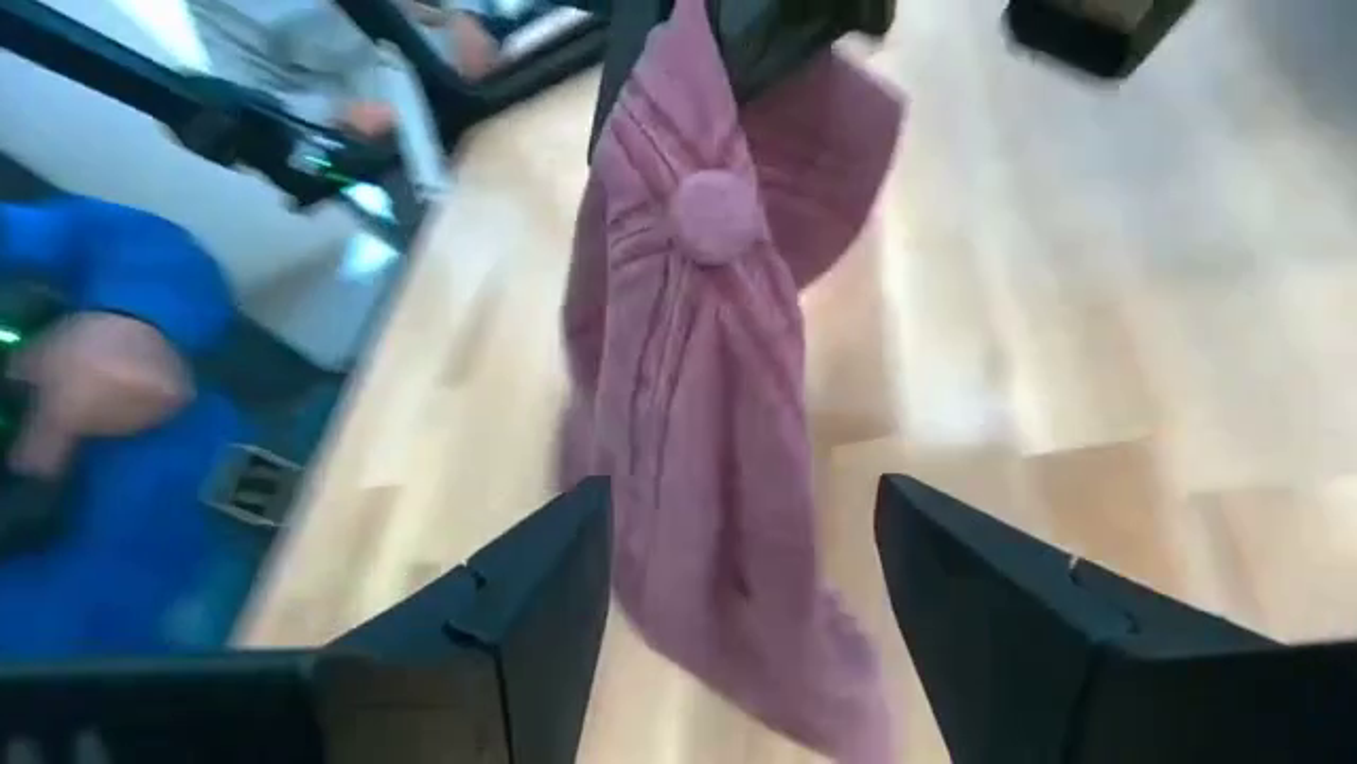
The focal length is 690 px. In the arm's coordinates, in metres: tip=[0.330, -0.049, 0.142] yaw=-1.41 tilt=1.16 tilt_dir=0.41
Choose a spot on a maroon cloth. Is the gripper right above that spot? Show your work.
Maroon cloth: pixel (732, 189)
Going straight down, the gripper lands at: (979, 742)
Gap right in the picture ≈ 0.007 m (as if seen from straight overhead; perspective puts the point's pixel left of the landing spot)
Gap up in the picture ≈ 0.061 m
Picture right, in the arm's axes = (cos(yaw), sin(yaw)) = (cos(-1.41), sin(-1.41)) = (0.160, -0.987)
Picture up, in the arm's axes = (-sin(yaw), cos(yaw)) = (0.987, 0.160)
Move = gap right * picture right + gap up * picture up = 0.007 * (0.160, -0.987) + 0.061 * (0.987, 0.160) = (0.061, 0.003) m
New position = tip + move = (0.330, -0.049) + (0.061, 0.003) = (0.391, -0.046) m
Length of the move = sqrt(0.061^2 + 0.003^2) = 0.061 m
Lined up (within 0.02 m)? 0.061 >= 0.02, so no
